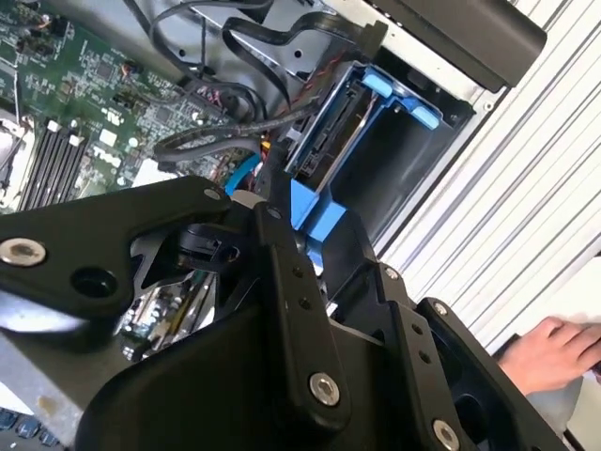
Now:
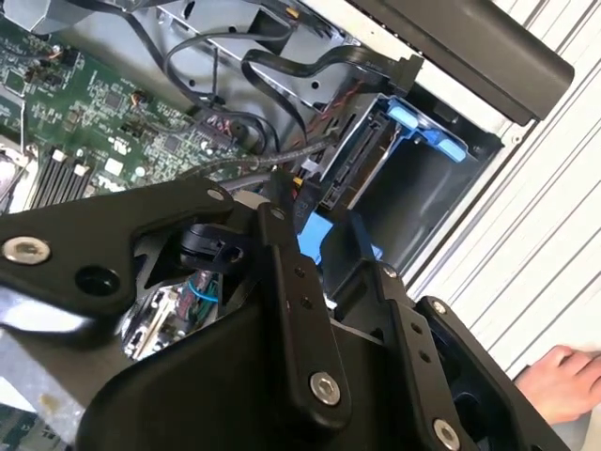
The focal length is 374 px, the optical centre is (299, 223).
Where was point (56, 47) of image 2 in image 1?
[46, 16]
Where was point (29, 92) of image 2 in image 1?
[22, 63]
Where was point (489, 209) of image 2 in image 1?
[479, 181]
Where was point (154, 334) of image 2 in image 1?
[151, 300]
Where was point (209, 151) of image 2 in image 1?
[200, 122]
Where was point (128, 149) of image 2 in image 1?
[121, 120]
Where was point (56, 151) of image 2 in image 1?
[51, 122]
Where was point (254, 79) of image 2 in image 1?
[235, 48]
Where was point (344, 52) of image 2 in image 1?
[312, 19]
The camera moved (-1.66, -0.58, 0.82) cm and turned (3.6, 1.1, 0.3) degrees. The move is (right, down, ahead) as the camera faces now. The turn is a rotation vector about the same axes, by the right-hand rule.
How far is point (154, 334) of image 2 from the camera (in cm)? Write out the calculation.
In image 1: (151, 300)
Lens distortion: small
Without the rotation = (151, 300) rotated by (-3.6, -1.1, -0.3) degrees = (141, 326)
Shift in x = 141 − 154 = -13 px
Pixels from centre = 141 − 299 = -158 px
Depth = (focal length × move right − pixels from centre × move ahead) ÷ shift = (374 × (-1.66) − (-158) × 0.82) ÷ (-13) = (-620.84 − (-129.56)) ÷ (-13) = -491.28 ÷ (-13) = 37.8 cm
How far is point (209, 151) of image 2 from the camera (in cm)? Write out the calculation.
In image 1: (200, 122)
Lens distortion: small
Without the rotation = (200, 122) rotated by (-3.6, -1.1, -0.3) degrees = (193, 147)
Shift in x = 193 − 209 = -16 px
Pixels from centre = 193 − 299 = -106 px
Depth = (focal length × move right − pixels from centre × move ahead) ÷ shift = (374 × (-1.66) − (-106) × 0.82) ÷ (-16) = (-620.84 − (-86.92)) ÷ (-16) = -533.92 ÷ (-16) = 33.4 cm
